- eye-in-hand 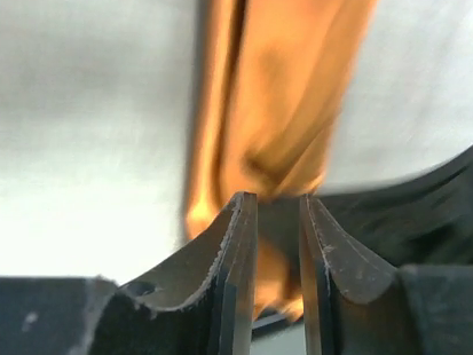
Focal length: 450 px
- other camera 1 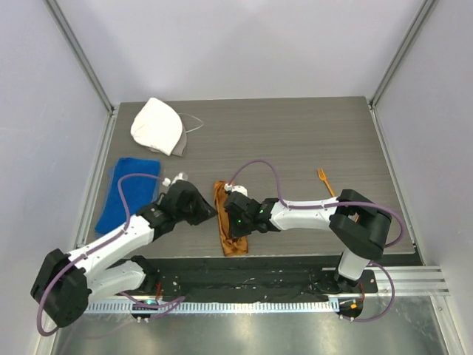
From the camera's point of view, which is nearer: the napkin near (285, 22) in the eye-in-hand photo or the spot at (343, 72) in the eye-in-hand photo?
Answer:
the napkin near (285, 22) in the eye-in-hand photo
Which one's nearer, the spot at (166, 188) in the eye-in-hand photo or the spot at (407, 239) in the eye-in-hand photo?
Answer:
the spot at (407, 239) in the eye-in-hand photo
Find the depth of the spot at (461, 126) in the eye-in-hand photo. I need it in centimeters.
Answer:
34.3 centimeters
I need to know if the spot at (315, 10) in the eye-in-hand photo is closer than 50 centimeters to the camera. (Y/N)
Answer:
Y
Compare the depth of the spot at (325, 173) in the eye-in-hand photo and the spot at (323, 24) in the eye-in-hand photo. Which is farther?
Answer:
the spot at (325, 173) in the eye-in-hand photo
